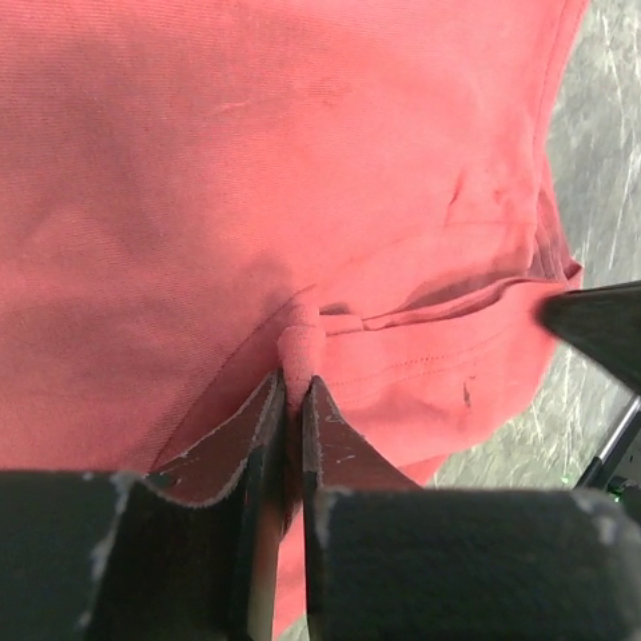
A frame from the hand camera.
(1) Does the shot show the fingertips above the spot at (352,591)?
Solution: Yes.
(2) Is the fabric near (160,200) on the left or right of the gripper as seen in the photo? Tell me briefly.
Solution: The fabric near (160,200) is positioned to the gripper's left.
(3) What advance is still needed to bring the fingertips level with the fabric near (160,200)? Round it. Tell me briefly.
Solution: Along the tool axis, the fabric near (160,200) sits beyond the tool tip by 3 centimeters.
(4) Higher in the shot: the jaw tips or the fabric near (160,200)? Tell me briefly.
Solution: The fabric near (160,200) is higher in the shot.
